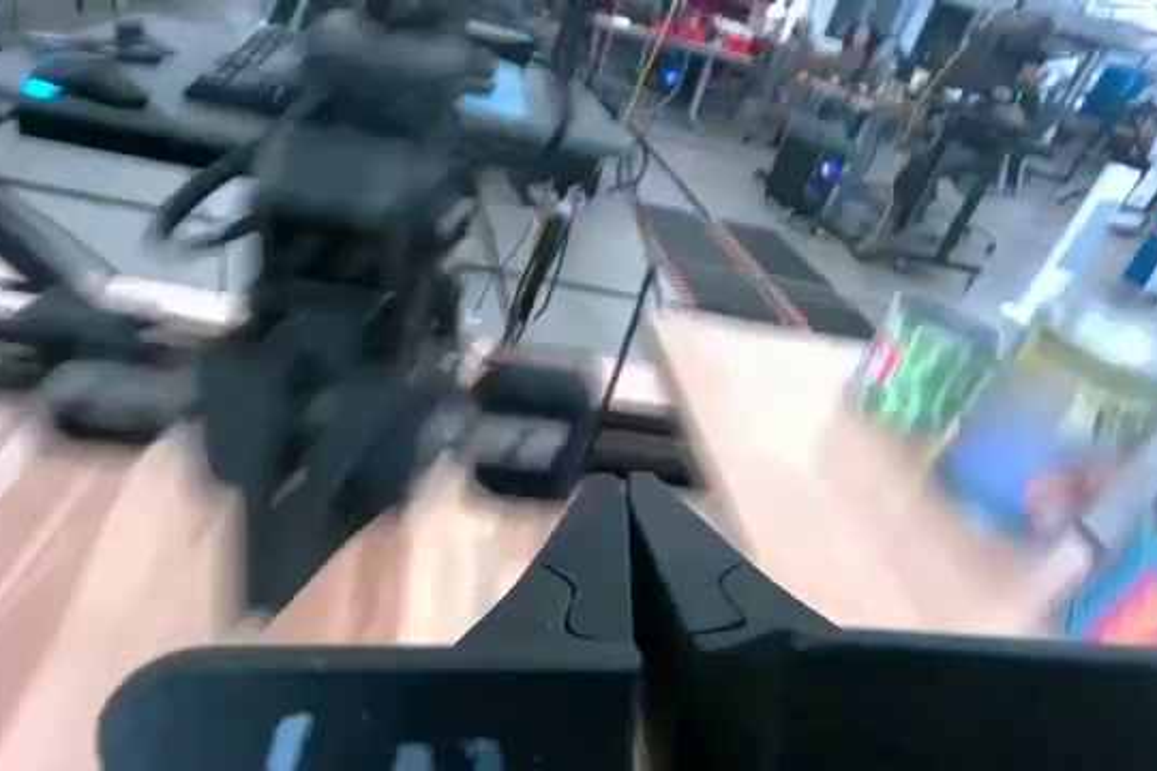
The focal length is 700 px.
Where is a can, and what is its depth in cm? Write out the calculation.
Position in the image: (1087, 388)
Edge pixels: (973, 515), (1145, 318)
Span in pixels = √((1145 − 973)² + (515 − 318)²) = 262 px
True span ≈ 10.7 cm
Depth = focal length × true span / span in pixels = 700 × 10.7 / 262 = 28.6 cm
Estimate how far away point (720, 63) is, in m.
3.832
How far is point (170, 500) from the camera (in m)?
0.395
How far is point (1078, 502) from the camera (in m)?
0.310
